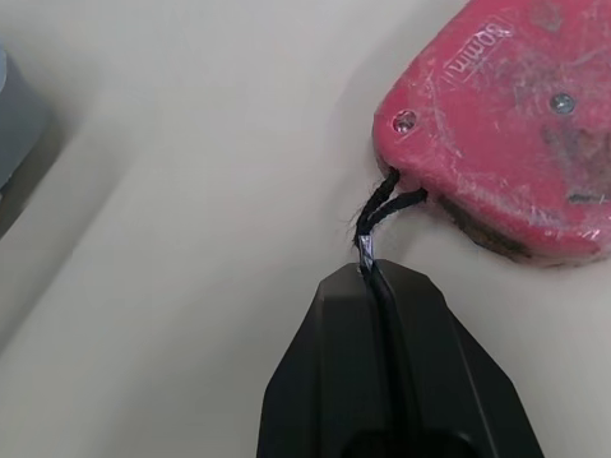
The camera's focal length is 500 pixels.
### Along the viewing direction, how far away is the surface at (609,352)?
roughly 96 mm

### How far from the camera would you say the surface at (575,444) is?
roughly 91 mm

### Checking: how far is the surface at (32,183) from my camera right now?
roughly 122 mm

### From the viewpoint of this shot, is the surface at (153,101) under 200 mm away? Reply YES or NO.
YES

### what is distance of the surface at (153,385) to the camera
roughly 104 mm

